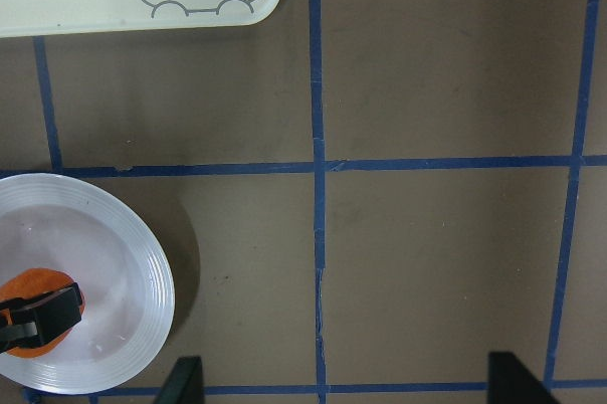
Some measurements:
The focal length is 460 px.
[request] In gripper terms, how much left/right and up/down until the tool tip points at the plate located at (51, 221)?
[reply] Jog 25.1 cm to the left and 0.9 cm up.
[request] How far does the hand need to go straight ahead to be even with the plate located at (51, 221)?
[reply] It's 27.4 cm.
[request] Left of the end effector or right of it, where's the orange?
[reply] Left, no doubt.
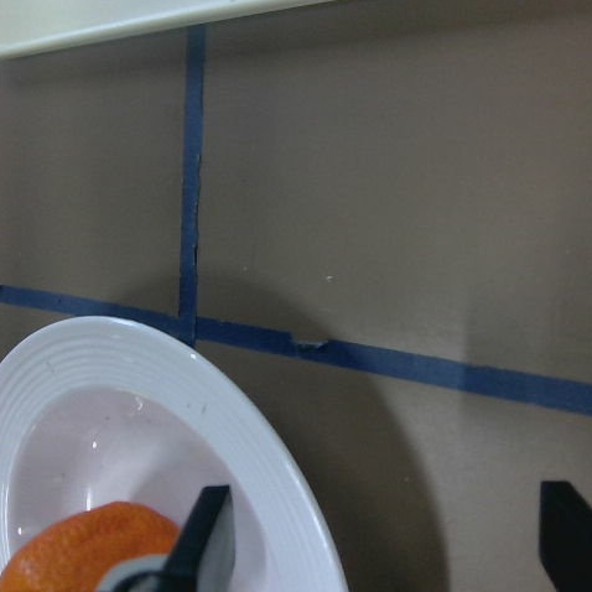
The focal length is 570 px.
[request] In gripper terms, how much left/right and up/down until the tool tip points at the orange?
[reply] Jog 11.2 cm to the left and 4.3 cm down.
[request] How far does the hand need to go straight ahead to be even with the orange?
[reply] It's 4.8 cm.
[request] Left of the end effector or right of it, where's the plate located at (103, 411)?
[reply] Left, no doubt.
